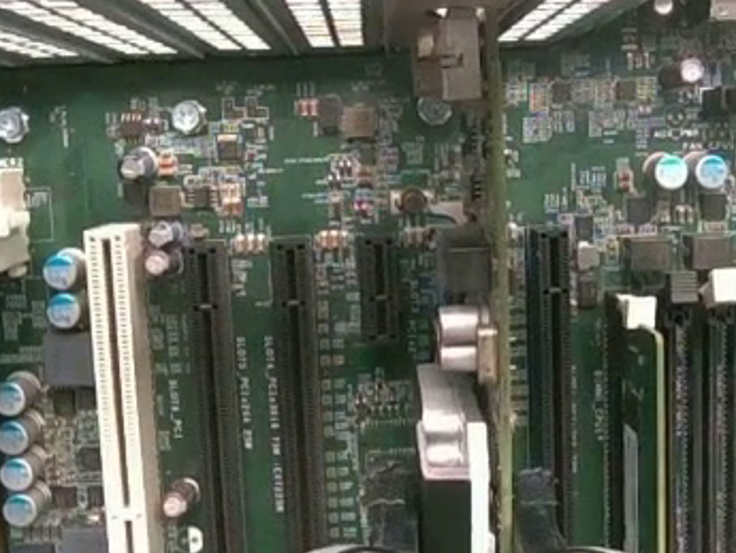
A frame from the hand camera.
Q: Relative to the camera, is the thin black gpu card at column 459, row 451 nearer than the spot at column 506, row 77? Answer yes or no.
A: yes
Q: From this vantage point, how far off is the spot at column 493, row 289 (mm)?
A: roughly 147mm
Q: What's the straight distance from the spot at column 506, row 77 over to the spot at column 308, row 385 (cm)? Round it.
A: roughly 9cm
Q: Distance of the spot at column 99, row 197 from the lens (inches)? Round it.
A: roughly 8in
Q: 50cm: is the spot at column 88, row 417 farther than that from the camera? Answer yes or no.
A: no
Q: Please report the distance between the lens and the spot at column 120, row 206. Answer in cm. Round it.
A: roughly 20cm
